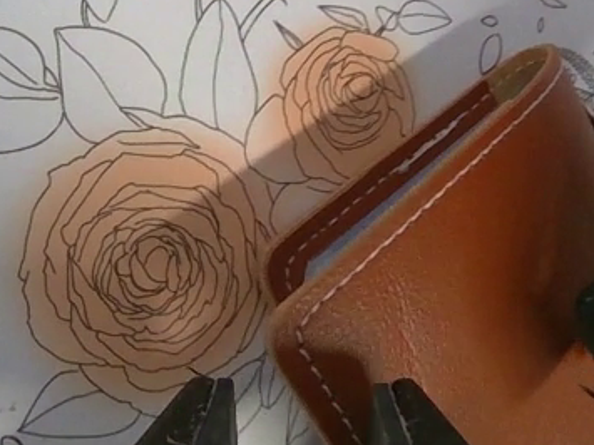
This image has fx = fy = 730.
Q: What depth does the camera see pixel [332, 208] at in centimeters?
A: about 11.6 centimeters
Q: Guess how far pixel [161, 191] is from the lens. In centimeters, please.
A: about 10.5 centimeters
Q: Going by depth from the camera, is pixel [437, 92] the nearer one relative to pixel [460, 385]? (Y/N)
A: N
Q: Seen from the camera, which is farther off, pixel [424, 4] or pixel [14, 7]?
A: pixel [424, 4]
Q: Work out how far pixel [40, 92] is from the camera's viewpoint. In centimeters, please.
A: about 9.6 centimeters
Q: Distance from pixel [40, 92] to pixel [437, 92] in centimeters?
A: about 6.9 centimeters
